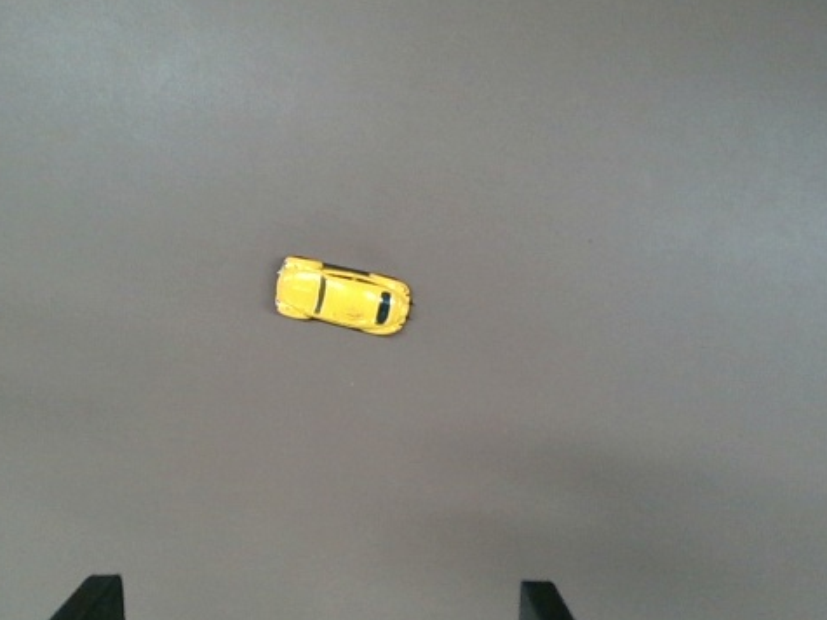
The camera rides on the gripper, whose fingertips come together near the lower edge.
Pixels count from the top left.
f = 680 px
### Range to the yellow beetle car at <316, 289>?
The yellow beetle car at <316, 289> sits about 52.2 cm away.

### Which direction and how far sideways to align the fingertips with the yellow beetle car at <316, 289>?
Close to 2.9 cm to the left.

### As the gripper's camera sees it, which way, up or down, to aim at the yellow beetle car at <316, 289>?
In the picture, up.

